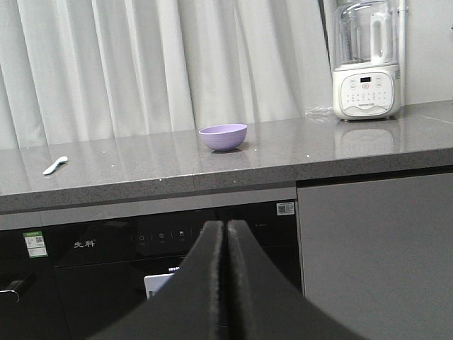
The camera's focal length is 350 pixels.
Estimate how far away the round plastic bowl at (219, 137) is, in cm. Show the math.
Real span ~ 11.5 cm
Edge pixels: (201, 137), (244, 137)
Span in pixels = 244 - 201 = 43 px
Distance = focal length * real span / span in pixels = 350 * 11.5 / 43 = 93.6 cm
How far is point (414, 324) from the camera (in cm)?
88.4
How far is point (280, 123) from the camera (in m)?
1.292
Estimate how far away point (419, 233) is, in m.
0.815
